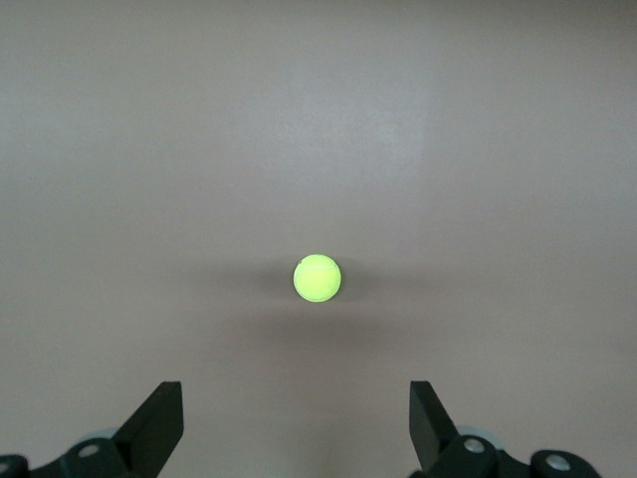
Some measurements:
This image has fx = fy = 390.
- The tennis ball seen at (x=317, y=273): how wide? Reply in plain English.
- Best guess: 2.2 inches.
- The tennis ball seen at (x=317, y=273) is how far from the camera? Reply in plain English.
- Roughly 17.6 inches from the viewpoint.
